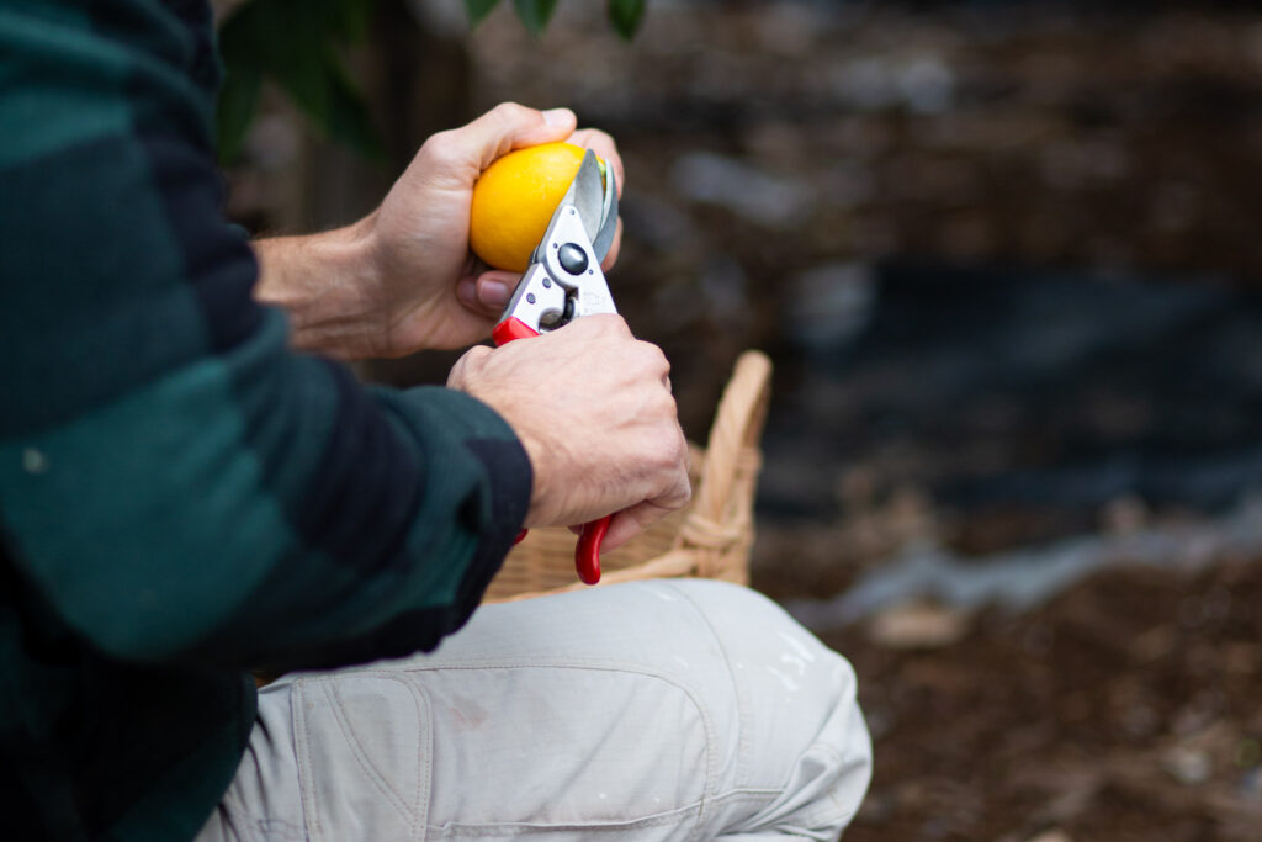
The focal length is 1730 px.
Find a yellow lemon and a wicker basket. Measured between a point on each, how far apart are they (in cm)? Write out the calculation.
Yellow lemon: pixel (520, 202), depth ≈ 79.6 cm
Wicker basket: pixel (680, 530), depth ≈ 92.6 cm
Gap in the image plane ≈ 17.7 cm
Depth gap = 92.6 − 79.6 = 13.0 cm
Total distance = √(gap in the image plane² + depth gap²) = √(17.7² + 13.0²) = 22.0 cm
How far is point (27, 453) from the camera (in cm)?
55.3
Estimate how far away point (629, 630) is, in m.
0.772
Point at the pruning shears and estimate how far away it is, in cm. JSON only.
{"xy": [571, 294], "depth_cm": 77.5}
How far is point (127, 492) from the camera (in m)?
0.557
